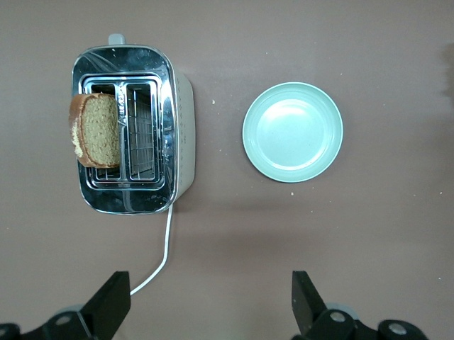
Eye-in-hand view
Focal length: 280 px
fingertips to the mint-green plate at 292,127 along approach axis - 409 mm
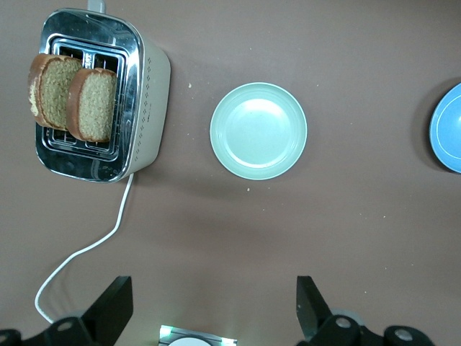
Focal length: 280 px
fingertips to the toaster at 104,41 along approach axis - 252 mm
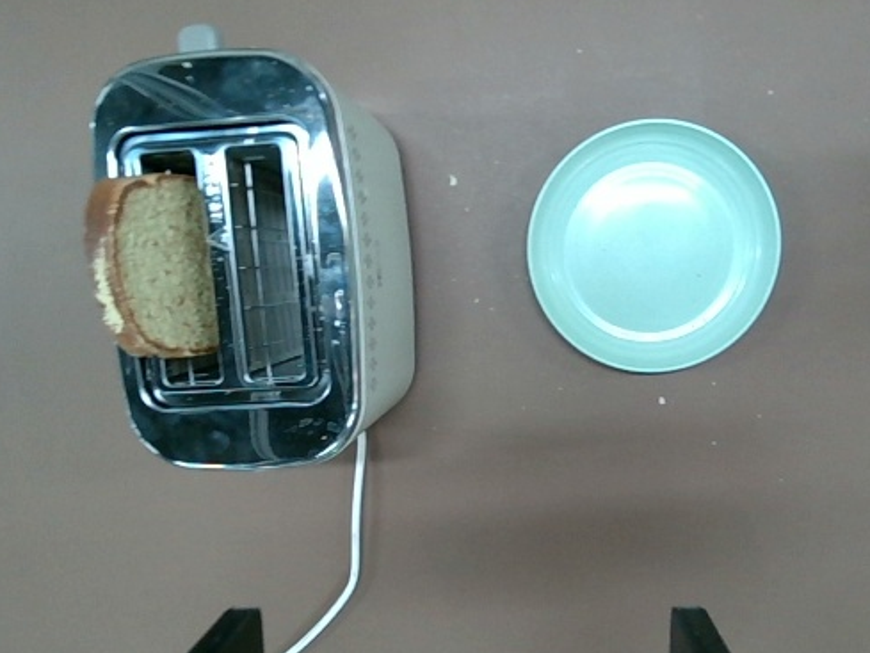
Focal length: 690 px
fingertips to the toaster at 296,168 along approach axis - 245 mm
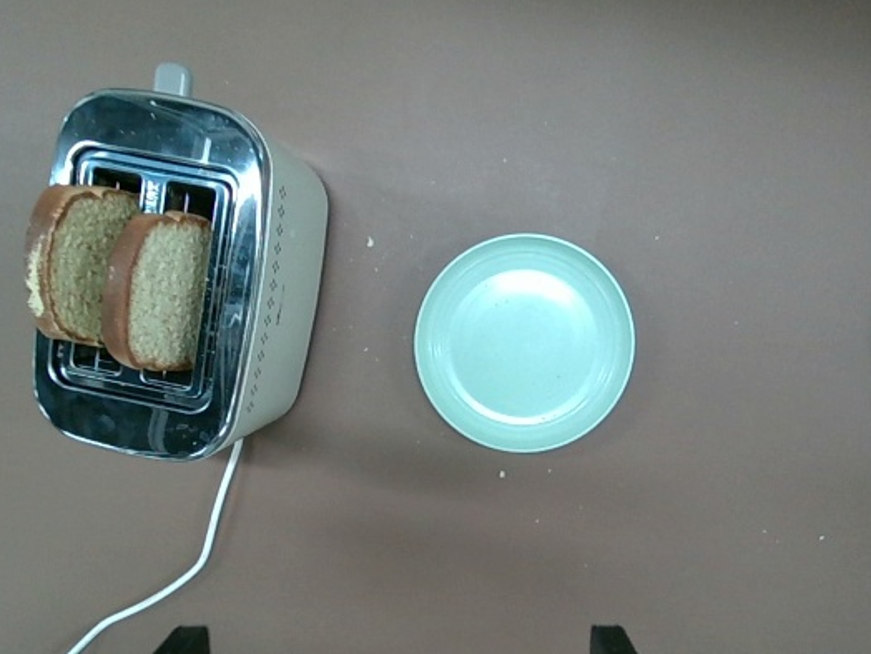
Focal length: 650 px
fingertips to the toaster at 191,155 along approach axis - 278 mm
